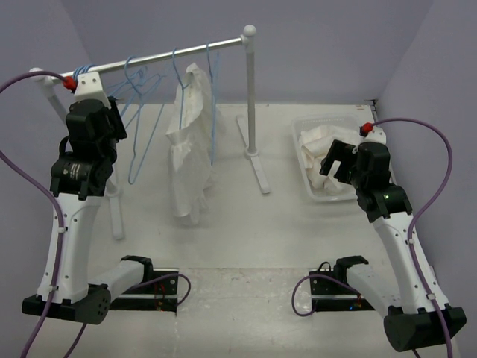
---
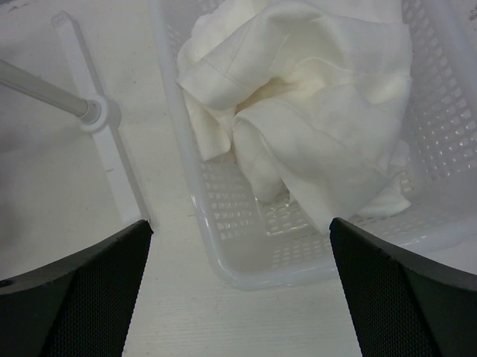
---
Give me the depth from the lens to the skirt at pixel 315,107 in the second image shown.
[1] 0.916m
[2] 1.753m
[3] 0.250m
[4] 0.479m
3

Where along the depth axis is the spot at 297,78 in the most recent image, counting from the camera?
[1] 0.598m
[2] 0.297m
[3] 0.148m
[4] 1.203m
2

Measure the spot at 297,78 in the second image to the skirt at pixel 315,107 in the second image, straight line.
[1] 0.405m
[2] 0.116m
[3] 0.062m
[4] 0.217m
3

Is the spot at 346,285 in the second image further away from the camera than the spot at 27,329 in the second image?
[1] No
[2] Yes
2

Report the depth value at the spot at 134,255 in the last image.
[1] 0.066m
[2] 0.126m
2

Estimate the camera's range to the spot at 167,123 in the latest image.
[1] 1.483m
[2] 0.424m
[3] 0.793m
2

